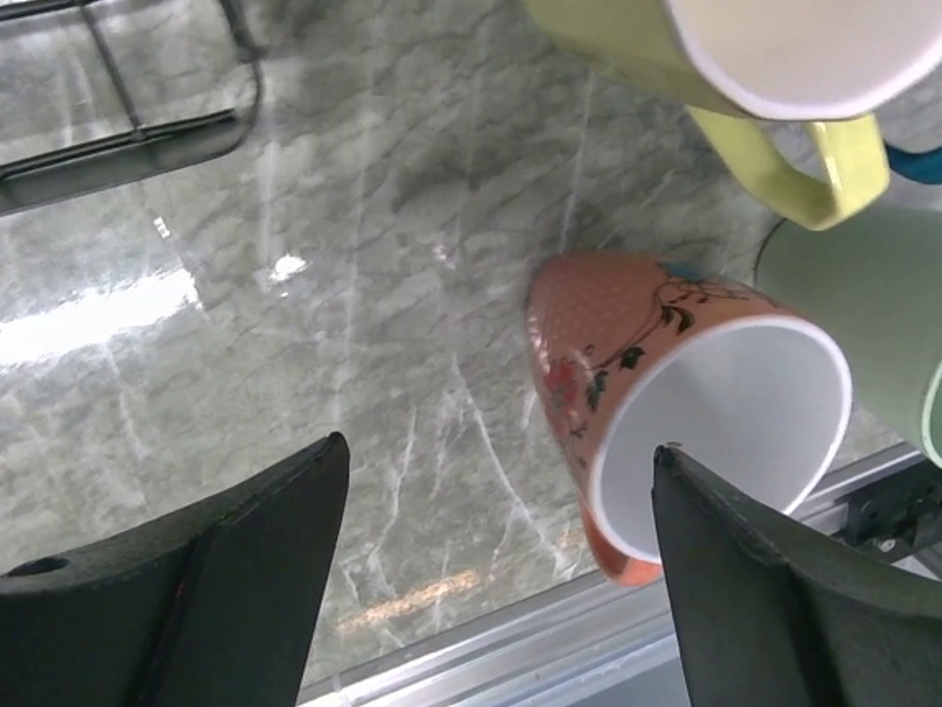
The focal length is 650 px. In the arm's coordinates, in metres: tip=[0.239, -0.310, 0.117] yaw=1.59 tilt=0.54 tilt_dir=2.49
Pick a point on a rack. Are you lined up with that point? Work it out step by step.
Rack: at (134, 129)
Going straight down, the gripper lands at: (411, 305)
Error right in the picture ≈ -0.078 m
Error up in the picture ≈ 0.064 m
Picture right, in the arm's axes = (cos(yaw), sin(yaw)) = (cos(1.59), sin(1.59)) = (-0.019, 1.000)
Picture up, in the arm's axes = (-sin(yaw), cos(yaw)) = (-1.000, -0.019)
Move = error right · picture right + error up · picture up = -0.078 · (-0.019, 1.000) + 0.064 · (-1.000, -0.019) = (-0.063, -0.079) m
Target = tip + move = (0.239, -0.310) + (-0.063, -0.079) = (0.176, -0.389) m
Length of the move = √((-0.063)² + (-0.079)²) = 0.101 m
Lined up (within 0.02 m)? 0.101 ≥ 0.02, so no
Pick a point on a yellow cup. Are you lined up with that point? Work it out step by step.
Yellow cup: at (774, 48)
Going straight down, the gripper lands at: (411, 305)
Error right in the picture ≈ 0.054 m
Error up in the picture ≈ 0.085 m
Picture right, in the arm's axes = (cos(yaw), sin(yaw)) = (cos(1.59), sin(1.59)) = (-0.019, 1.000)
Picture up, in the arm's axes = (-sin(yaw), cos(yaw)) = (-1.000, -0.019)
Move = error right · picture right + error up · picture up = 0.054 · (-0.019, 1.000) + 0.085 · (-1.000, -0.019) = (-0.086, 0.052) m
Target = tip + move = (0.239, -0.310) + (-0.086, 0.052) = (0.153, -0.258) m
Length of the move = √((-0.086)² + 0.052²) = 0.100 m
Lined up (within 0.02 m)? 0.100 ≥ 0.02, so no
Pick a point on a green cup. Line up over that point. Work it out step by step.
Green cup: at (923, 343)
Going straight down, the gripper lands at: (411, 305)
Error right in the picture ≈ 0.134 m
Error up in the picture ≈ 0.007 m, ignoring height (the point only appears below the landing spot because of the viewpoint)
Picture right, in the arm's axes = (cos(yaw), sin(yaw)) = (cos(1.59), sin(1.59)) = (-0.019, 1.000)
Picture up, in the arm's axes = (-sin(yaw), cos(yaw)) = (-1.000, -0.019)
Move = error right · picture right + error up · picture up = 0.134 · (-0.019, 1.000) + 0.007 · (-1.000, -0.019) = (-0.010, 0.134) m
Target = tip + move = (0.239, -0.310) + (-0.010, 0.134) = (0.229, -0.176) m
Length of the move = √((-0.010)² + 0.134²) = 0.134 m
Lined up before moving (within 0.02 m)? 0.134 ≥ 0.02, so no
